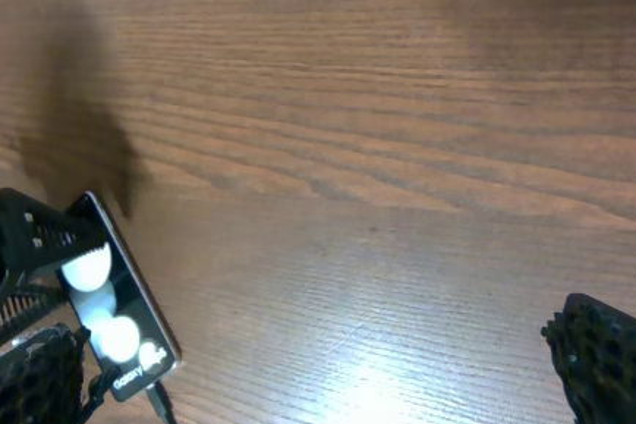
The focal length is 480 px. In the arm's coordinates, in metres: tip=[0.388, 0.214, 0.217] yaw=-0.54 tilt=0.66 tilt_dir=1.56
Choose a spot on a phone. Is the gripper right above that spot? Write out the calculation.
Phone: at (117, 311)
Spot straight below the gripper: (430, 279)
Gap right in the picture ≈ -0.245 m
Gap up in the picture ≈ -0.033 m
Picture right, in the arm's axes = (cos(yaw), sin(yaw)) = (cos(-0.54), sin(-0.54)) = (0.858, -0.514)
Picture up, in the arm's axes = (-sin(yaw), cos(yaw)) = (0.514, 0.858)
Move = gap right × picture right + gap up × picture up = -0.245 × (0.858, -0.514) + (-0.033) × (0.514, 0.858) = (-0.227, 0.098) m
Goal = tip + move = (0.388, 0.214) + (-0.227, 0.098) = (0.161, 0.312) m
Distance to move = √((-0.227)² + 0.098²) = 0.247 m
Lined up (within 0.02 m)? 0.247 ≥ 0.02, so no
